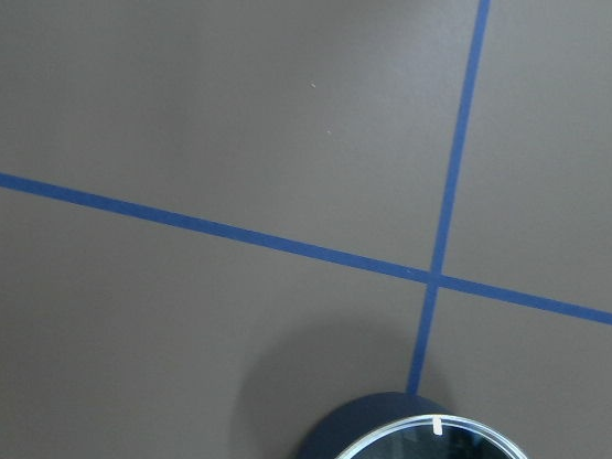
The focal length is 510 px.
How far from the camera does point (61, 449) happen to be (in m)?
0.370

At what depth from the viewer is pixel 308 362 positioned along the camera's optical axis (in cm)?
40.2

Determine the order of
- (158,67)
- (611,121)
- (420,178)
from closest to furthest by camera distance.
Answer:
1. (158,67)
2. (420,178)
3. (611,121)

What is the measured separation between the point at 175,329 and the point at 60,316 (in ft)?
0.276

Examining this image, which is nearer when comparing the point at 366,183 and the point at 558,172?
the point at 366,183

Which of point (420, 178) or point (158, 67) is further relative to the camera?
point (420, 178)

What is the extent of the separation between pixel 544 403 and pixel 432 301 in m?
0.129

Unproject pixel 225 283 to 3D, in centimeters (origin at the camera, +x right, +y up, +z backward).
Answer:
(-6.2, -4.1, -39.5)

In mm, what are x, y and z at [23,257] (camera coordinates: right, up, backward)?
(-207, -21, -373)

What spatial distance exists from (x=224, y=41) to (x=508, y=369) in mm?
354

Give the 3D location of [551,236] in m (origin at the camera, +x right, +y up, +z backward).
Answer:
(0.210, -0.006, -0.441)

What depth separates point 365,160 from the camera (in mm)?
417

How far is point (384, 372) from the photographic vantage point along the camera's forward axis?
411 millimetres

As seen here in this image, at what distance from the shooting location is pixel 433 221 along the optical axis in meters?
0.424

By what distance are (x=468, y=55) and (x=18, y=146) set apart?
0.367 metres

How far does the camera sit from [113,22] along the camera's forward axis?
0.391 meters

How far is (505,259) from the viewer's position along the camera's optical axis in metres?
0.433

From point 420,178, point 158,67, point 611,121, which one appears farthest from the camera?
point 611,121

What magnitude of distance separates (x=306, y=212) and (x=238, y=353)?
121 millimetres

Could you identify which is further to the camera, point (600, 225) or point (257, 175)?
point (600, 225)

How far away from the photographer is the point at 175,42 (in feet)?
1.304

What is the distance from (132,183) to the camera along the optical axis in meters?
0.388

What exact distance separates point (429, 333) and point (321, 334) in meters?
0.089
